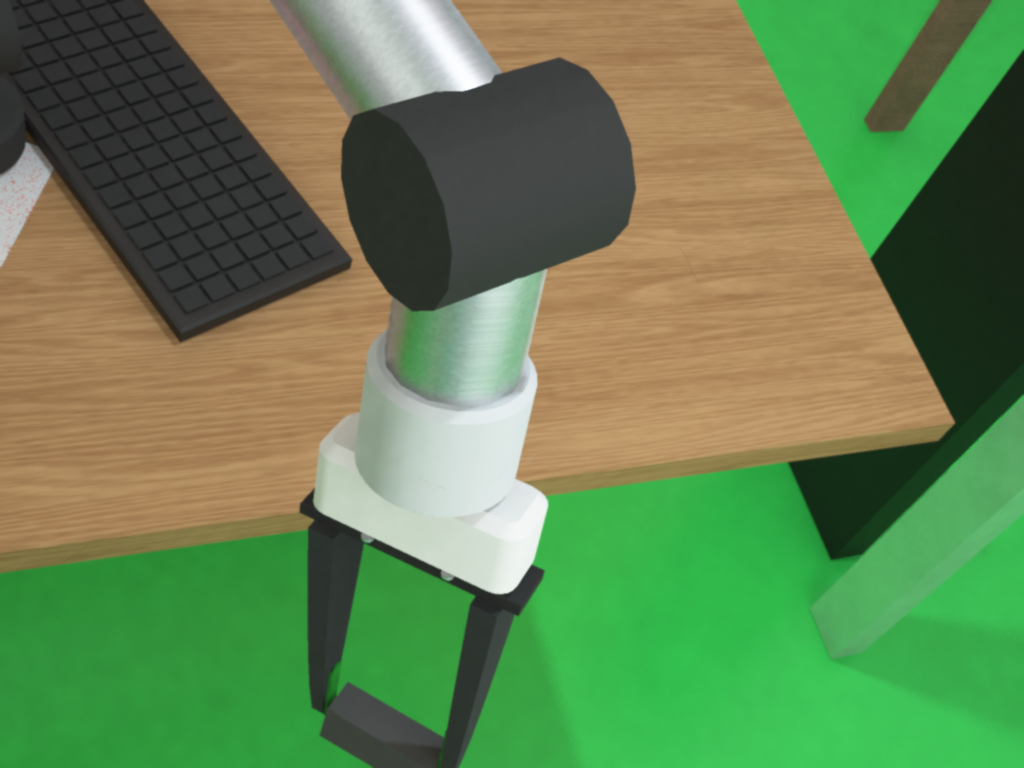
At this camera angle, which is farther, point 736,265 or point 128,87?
point 736,265

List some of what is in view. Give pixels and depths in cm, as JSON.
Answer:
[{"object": "keyboard", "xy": [164, 164], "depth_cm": 89.6}]

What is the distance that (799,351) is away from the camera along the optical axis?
0.963m

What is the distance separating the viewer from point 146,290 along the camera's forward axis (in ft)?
2.771

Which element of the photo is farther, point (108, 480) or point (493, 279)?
point (108, 480)

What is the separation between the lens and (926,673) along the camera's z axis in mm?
1818

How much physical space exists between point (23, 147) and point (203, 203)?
0.407ft

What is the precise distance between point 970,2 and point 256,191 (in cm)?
167.2

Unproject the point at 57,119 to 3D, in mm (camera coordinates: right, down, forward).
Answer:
(-305, -177, 892)

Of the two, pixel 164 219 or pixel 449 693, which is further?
pixel 449 693

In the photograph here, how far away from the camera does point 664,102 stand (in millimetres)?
1079

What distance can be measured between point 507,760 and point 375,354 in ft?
4.088

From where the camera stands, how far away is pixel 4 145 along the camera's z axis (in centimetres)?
85.3

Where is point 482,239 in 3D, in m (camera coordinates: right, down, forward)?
(-0.008, -0.041, 0.377)

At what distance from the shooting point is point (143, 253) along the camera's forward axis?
0.849 m

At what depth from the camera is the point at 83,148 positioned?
0.884m

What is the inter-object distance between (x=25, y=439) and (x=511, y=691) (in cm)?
98.8

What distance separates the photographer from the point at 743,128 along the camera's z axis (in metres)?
1.085
